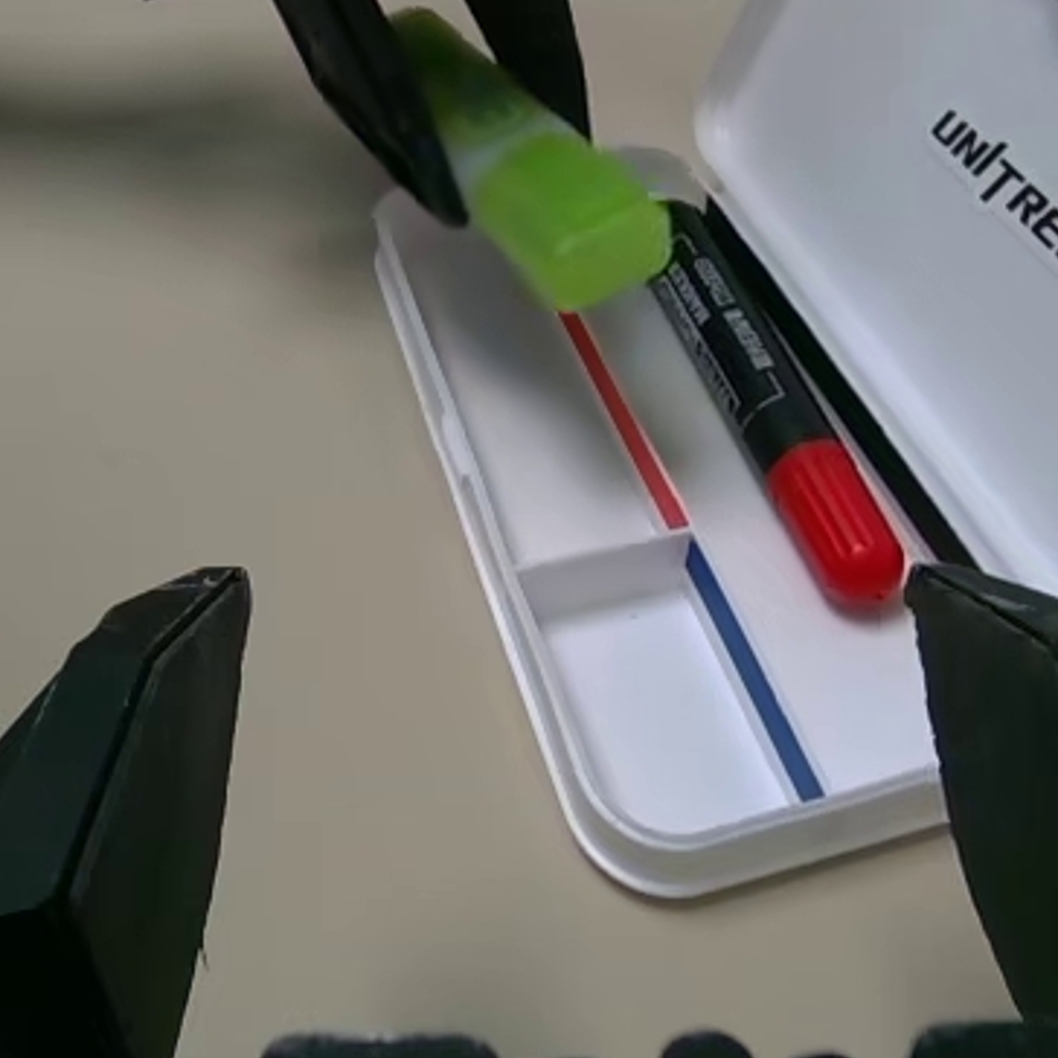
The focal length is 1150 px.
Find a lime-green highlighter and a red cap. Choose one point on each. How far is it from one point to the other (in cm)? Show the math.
Lime-green highlighter: pixel (571, 216), depth ≈ 21.3 cm
Red cap: pixel (829, 507), depth ≈ 22.0 cm
Offset across the image ≈ 7.3 cm
Depth offset = 22.0 - 21.3 = 0.7 cm
Straight-line distance = sqrt(offset across the image^2 + depth offset^2) = sqrt(7.3^2 + 0.7^2) = 7.3 cm
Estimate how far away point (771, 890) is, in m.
0.184
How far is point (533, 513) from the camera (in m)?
0.236
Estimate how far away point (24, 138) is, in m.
0.345
